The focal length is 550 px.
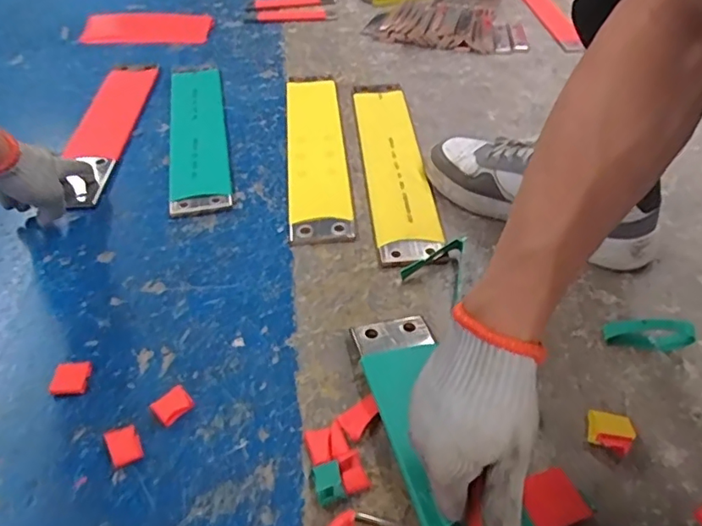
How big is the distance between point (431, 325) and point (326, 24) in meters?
0.75

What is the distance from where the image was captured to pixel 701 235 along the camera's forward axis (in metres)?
0.64

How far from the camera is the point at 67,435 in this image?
1.593ft

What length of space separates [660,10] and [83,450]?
0.54 m

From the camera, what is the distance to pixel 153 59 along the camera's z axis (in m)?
0.97

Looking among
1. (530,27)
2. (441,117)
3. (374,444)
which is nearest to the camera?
(374,444)

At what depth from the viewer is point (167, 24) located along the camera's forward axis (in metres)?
1.07

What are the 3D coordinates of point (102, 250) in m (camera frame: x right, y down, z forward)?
(-0.289, -0.014, 0.640)

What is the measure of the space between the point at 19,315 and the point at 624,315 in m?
0.62

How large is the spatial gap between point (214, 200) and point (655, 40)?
0.52 m

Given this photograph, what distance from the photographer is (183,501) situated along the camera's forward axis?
1.459 ft

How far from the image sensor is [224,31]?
3.427 feet

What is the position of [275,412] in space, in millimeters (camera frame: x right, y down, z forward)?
(-68, 136, 500)

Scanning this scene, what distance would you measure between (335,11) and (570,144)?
91.2 centimetres

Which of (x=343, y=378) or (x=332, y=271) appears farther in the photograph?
(x=332, y=271)

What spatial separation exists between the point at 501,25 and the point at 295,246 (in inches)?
26.56

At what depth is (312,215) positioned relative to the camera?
674 millimetres

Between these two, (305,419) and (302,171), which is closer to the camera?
(305,419)

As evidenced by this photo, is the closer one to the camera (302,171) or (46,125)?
(302,171)

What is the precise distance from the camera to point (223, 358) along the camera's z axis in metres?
0.54

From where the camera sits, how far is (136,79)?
91.3cm

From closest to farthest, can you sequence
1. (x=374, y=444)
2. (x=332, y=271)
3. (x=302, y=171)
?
1. (x=374, y=444)
2. (x=332, y=271)
3. (x=302, y=171)

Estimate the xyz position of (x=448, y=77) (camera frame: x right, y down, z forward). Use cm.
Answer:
(16.4, -31.4, 92.9)
